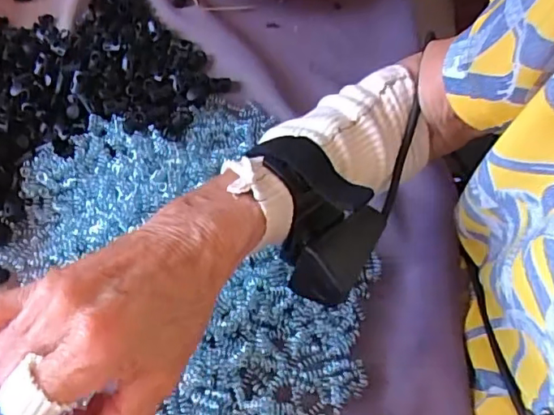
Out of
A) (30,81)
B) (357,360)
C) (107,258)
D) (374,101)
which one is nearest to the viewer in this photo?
(107,258)

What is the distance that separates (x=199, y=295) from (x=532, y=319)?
179mm

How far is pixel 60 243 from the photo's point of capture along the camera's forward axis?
37.3 cm

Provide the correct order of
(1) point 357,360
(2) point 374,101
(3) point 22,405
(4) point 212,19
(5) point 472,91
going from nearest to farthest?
(3) point 22,405, (5) point 472,91, (2) point 374,101, (1) point 357,360, (4) point 212,19

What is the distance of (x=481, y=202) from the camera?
35.4 cm

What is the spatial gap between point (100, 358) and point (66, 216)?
0.209 m

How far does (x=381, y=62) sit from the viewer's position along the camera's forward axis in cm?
54.7

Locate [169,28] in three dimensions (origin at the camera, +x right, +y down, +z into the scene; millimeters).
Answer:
(-108, -176, 502)

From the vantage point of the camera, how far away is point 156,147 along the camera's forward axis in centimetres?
40.4

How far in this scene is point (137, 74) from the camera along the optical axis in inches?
17.61

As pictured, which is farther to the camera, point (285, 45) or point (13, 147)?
point (285, 45)

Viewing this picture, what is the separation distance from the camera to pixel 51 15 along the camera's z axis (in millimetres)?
487

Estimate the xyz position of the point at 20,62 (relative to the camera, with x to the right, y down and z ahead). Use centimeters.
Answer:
(-22.3, -12.5, 42.2)

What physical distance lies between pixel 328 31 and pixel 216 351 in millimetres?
337

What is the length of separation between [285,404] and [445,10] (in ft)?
4.168

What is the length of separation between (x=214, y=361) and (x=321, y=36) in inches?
13.12

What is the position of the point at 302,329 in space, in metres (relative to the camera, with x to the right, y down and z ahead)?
(0.013, 0.084, 0.381)

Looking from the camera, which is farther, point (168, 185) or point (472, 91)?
point (168, 185)

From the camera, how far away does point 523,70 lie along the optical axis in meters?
0.277

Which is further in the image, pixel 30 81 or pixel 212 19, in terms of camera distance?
pixel 212 19

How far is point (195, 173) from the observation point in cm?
39.8

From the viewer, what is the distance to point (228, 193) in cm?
28.0

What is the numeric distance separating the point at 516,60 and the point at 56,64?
13.46 inches
